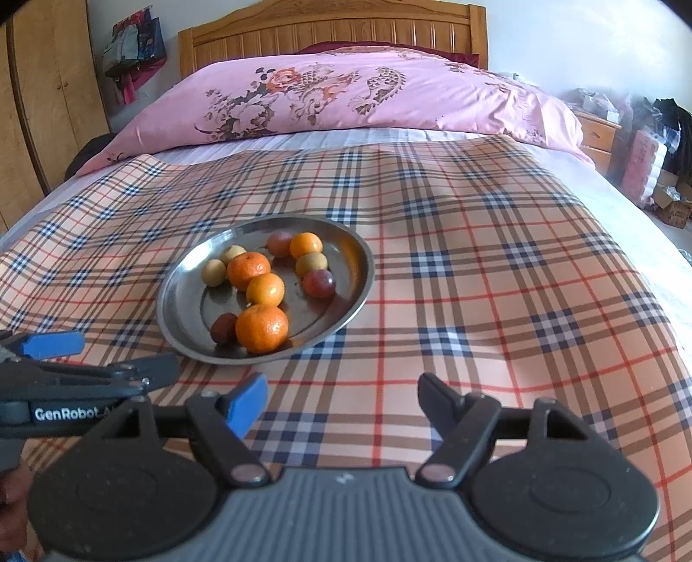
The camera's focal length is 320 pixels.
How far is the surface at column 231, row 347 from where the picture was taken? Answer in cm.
Close to 26.0 cm.

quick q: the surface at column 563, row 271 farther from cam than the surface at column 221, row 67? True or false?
false

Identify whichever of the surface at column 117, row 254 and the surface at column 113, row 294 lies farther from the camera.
It would be the surface at column 117, row 254.

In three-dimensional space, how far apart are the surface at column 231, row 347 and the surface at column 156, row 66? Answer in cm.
Best guess: 253.9 cm.

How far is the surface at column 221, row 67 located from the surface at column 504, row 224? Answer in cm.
I get 99.6 cm.

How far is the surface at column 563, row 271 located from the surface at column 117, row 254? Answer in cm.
Estimated: 59.4 cm.

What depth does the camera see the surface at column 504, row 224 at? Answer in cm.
Estimated at 33.0 cm.

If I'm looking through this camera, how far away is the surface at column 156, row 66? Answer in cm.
156.1 cm, roughly.

